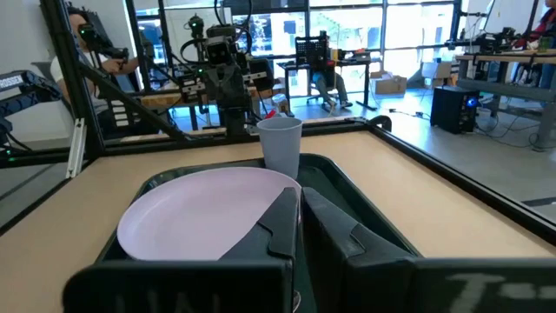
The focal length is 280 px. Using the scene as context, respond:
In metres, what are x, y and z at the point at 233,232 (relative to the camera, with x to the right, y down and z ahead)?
(-0.061, 0.106, 0.400)

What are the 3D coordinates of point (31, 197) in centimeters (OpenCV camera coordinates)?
(-51.6, 8.5, 59.0)

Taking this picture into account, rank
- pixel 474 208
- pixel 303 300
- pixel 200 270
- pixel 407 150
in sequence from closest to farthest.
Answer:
pixel 200 270, pixel 303 300, pixel 474 208, pixel 407 150

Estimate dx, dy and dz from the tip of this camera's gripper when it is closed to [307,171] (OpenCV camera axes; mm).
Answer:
(54, 11, 470)

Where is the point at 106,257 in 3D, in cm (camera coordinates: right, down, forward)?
(-21.8, 12.8, 35.9)

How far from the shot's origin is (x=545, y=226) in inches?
13.88

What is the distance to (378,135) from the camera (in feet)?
2.52

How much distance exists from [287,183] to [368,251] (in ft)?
1.36

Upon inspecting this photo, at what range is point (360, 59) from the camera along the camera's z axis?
9.993 feet

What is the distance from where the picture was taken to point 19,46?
289.3 cm

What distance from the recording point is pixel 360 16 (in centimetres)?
309.2

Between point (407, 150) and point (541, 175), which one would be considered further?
point (541, 175)

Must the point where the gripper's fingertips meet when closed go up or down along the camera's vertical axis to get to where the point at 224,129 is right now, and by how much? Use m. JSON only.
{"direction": "up", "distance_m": 0.101}

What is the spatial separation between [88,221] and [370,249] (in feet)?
1.72

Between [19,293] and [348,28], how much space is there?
3398mm

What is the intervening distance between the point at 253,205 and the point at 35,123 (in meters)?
3.92

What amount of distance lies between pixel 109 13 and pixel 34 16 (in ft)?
3.37

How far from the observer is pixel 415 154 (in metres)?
0.61

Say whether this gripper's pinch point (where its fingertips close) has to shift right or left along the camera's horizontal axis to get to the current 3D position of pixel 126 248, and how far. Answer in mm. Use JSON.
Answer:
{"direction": "left", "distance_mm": 200}

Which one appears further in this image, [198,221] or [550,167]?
[550,167]

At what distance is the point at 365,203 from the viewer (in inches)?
16.28

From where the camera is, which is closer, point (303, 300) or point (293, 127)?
point (303, 300)

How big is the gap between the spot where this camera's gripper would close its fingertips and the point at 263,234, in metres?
0.04

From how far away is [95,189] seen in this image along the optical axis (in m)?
0.57

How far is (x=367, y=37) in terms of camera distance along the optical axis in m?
3.19

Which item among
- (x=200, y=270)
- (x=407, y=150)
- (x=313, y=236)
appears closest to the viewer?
(x=200, y=270)

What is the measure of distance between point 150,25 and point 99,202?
260.8cm
